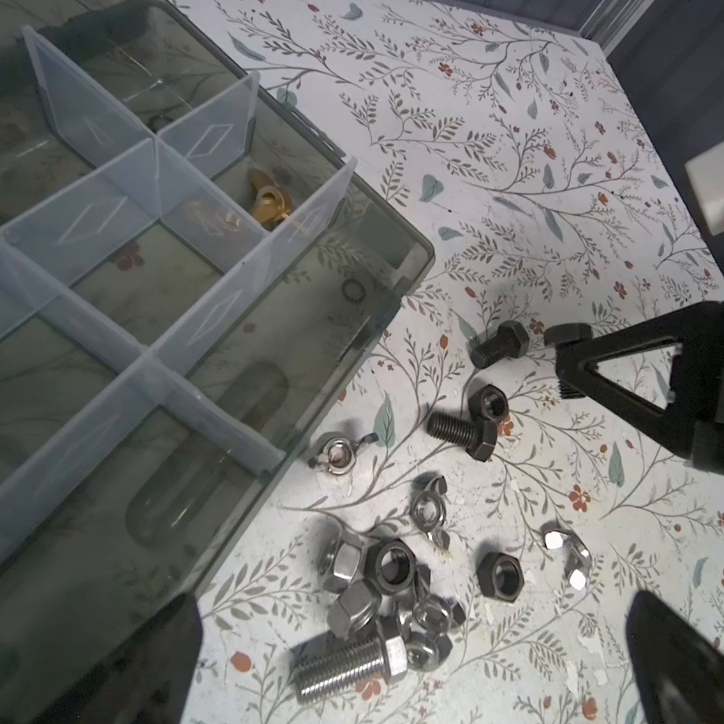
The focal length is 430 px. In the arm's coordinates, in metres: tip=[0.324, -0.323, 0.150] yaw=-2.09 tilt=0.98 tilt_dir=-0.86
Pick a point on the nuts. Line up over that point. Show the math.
Nuts: at (351, 566)
Spot straight below the gripper: (286, 596)
Offset right in the image ≈ 0.023 m
Offset up in the image ≈ 0.012 m
Image right, in the arm's axes = (cos(yaw), sin(yaw)) = (cos(-2.09), sin(-2.09)) = (-0.496, -0.868)
Image up, in the arm's axes = (-sin(yaw), cos(yaw)) = (0.868, -0.496)
Move = offset right × image right + offset up × image up = 0.023 × (-0.496, -0.868) + 0.012 × (0.868, -0.496) = (-0.001, -0.026) m
New position = tip + move = (0.324, -0.323) + (-0.001, -0.026) = (0.323, -0.349) m
Length of the move = √((-0.001)² + (-0.026)²) = 0.026 m
Lined up to begin with (within 0.02 m)? 0.026 ≥ 0.02, so no
